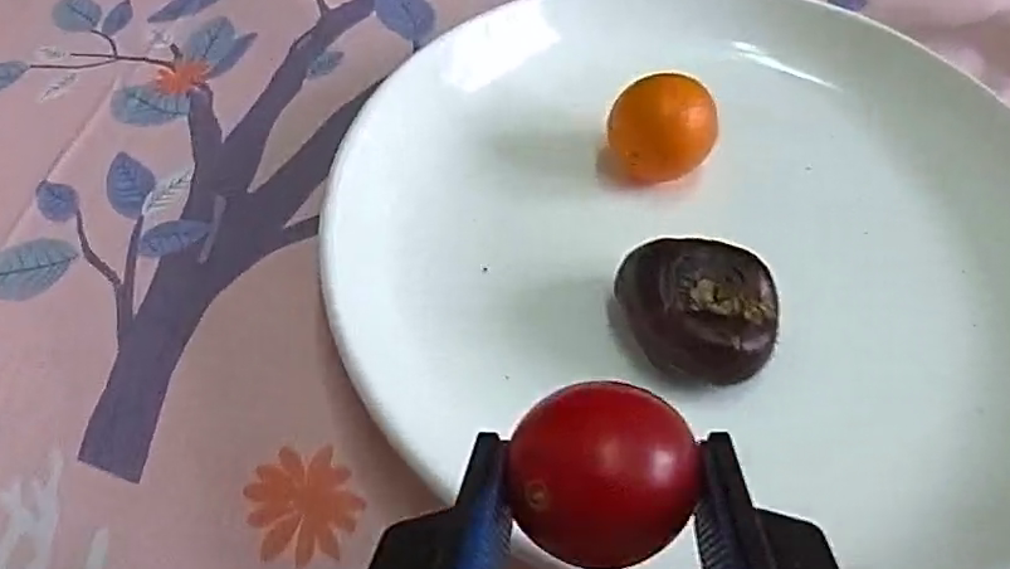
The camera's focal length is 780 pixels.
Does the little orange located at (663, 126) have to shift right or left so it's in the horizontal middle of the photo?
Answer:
left
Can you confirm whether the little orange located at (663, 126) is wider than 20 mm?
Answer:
yep
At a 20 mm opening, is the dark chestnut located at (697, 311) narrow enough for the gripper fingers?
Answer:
nope
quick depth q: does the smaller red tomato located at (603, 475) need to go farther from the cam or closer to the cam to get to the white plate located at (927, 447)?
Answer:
farther
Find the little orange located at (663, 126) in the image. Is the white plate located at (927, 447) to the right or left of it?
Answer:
right
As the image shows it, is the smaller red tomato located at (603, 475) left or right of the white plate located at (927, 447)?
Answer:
left
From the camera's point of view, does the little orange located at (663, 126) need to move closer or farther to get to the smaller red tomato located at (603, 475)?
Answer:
closer
